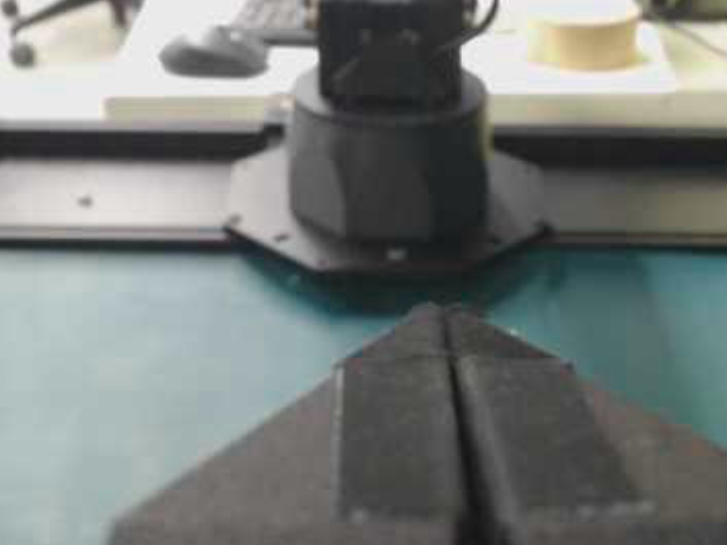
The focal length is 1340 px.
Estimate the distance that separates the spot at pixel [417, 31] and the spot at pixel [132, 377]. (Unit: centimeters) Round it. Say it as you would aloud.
seventeen centimetres
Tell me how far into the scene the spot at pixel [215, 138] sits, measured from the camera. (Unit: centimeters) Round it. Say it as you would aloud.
seventy-two centimetres
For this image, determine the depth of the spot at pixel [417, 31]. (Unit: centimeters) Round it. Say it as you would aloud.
fifty-two centimetres
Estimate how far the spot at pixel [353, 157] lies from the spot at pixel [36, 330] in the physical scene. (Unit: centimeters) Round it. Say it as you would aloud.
fifteen centimetres
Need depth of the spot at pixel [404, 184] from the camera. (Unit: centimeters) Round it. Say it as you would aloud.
fifty-six centimetres
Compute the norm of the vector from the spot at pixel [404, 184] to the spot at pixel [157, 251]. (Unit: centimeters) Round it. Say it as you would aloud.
thirteen centimetres
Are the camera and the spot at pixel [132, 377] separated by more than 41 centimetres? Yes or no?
yes
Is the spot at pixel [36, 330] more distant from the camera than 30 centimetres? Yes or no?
yes
